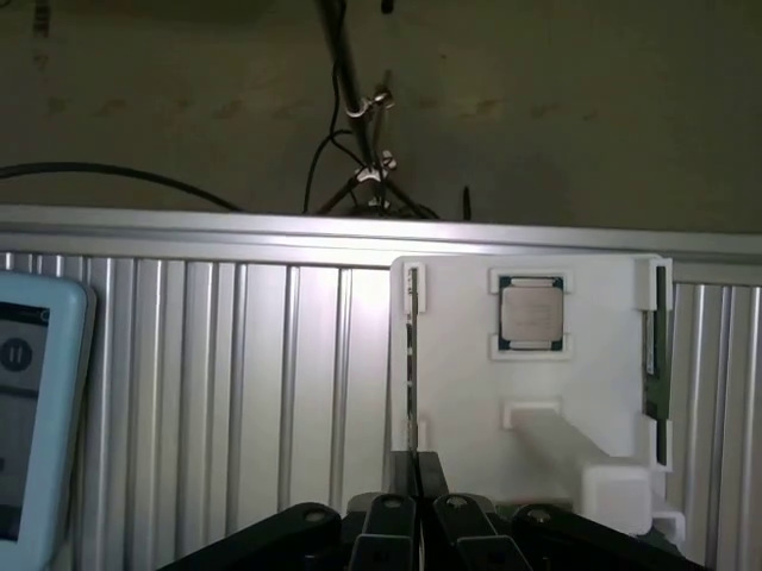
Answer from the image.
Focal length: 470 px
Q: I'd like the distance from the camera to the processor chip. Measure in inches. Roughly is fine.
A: 13 inches
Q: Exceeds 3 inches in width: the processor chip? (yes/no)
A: No
